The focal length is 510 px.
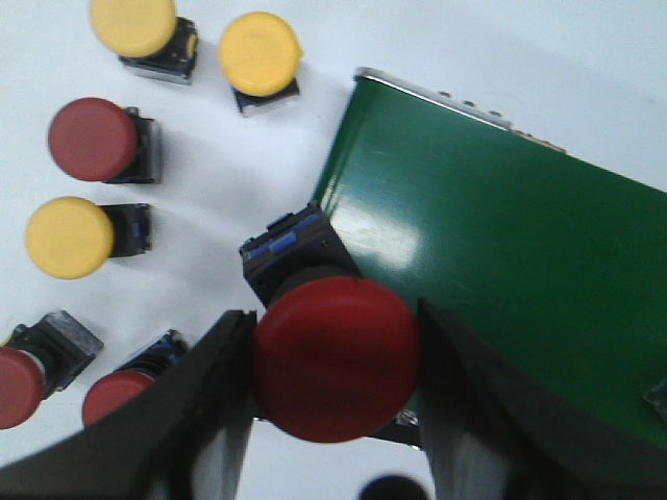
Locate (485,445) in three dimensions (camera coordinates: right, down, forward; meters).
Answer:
(0.024, 0.034, 0.081)

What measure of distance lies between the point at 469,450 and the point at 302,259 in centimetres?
8.2

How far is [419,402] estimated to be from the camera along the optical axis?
125 millimetres

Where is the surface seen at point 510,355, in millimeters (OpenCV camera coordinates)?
(90, 66, 262)

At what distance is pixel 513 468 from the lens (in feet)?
0.231

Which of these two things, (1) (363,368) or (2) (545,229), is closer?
(1) (363,368)

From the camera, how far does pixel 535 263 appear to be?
26.1 centimetres

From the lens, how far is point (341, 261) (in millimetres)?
160

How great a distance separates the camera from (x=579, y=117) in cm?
33.1

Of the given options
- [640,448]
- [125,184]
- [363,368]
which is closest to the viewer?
[640,448]

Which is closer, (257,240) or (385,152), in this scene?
(257,240)

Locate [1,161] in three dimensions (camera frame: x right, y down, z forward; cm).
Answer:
(-19.5, -3.8, 30.2)

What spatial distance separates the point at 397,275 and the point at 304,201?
0.090 m

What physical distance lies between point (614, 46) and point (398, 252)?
0.211 metres

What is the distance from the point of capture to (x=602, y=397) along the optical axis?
26.8cm

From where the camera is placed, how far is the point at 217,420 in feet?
0.290

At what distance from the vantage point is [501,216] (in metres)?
0.257

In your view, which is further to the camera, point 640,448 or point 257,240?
point 257,240

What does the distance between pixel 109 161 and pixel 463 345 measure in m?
0.193

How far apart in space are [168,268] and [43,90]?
12.7 cm

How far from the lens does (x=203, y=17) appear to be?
307mm

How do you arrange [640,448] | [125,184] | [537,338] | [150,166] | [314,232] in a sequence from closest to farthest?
[640,448]
[314,232]
[537,338]
[150,166]
[125,184]
